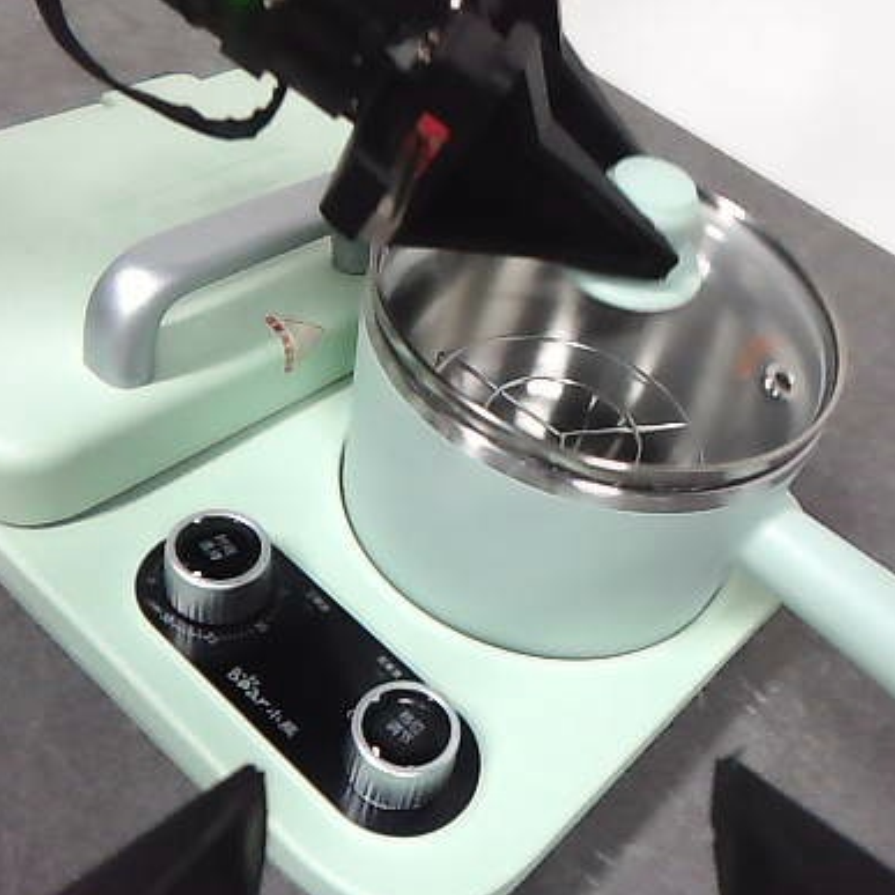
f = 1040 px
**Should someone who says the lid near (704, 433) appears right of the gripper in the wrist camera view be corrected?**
No.

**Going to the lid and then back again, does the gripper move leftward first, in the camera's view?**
No.

